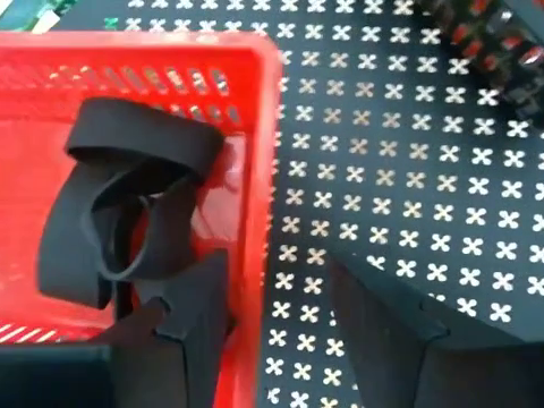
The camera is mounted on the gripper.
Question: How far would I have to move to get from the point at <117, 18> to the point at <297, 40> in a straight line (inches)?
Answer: 3.1 inches

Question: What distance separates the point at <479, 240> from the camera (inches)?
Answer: 5.6 inches

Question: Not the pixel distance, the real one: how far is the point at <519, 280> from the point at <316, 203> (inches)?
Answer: 3.1 inches

